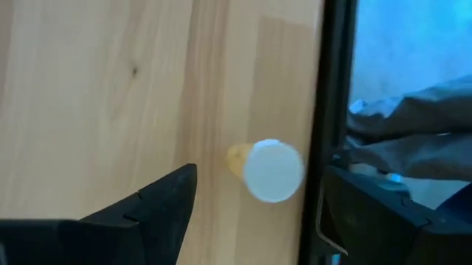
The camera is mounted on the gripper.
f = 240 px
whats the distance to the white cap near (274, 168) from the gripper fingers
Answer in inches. about 0.3 inches
